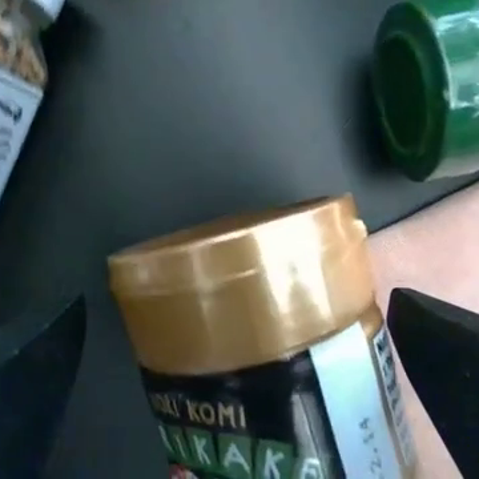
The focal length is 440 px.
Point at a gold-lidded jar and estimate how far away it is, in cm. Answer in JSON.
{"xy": [270, 347], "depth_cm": 7.9}
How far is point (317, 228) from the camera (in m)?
0.082
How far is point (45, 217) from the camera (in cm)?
14.7
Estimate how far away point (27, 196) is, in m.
0.147
